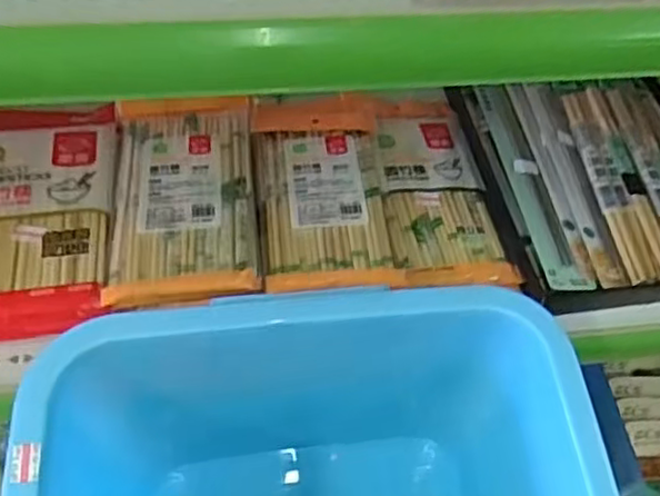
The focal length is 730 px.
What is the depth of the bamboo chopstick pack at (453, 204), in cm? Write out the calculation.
Endpoints: (384, 99), (458, 284)
Actual span: about 18.7 cm
Span in the image = sqrt((458 - 384)^2 + (284 - 99)^2) = 199 px
Depth = focal length * actual span / span in the image = 730 * 18.7 / 199 = 68.6 cm
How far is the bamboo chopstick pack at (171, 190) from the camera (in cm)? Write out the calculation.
Endpoints: (180, 99), (180, 303)
Actual span: about 17.5 cm
Span in the image = 303 - 99 = 204 px
Depth = focal length * actual span / span in the image = 730 * 17.5 / 204 = 62.6 cm
